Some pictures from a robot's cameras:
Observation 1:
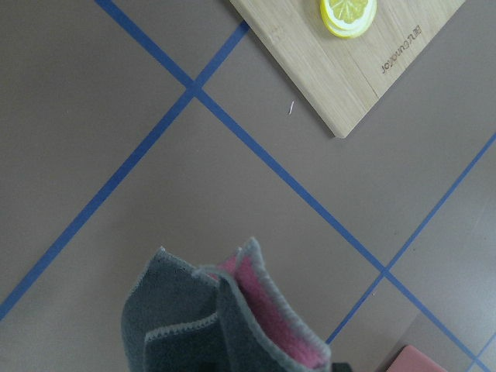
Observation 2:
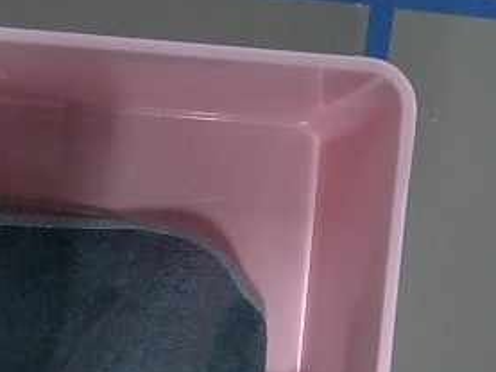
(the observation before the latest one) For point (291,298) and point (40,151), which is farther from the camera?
Point (291,298).
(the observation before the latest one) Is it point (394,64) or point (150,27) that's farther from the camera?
Point (394,64).
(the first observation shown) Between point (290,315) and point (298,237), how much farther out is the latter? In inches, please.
About 12.5 inches.
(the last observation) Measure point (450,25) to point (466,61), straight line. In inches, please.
About 0.6 inches.
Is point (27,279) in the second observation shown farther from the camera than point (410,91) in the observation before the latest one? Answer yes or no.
No.
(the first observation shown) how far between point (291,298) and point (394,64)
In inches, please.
About 12.6 inches.
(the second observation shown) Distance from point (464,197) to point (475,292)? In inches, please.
About 1.6 inches.
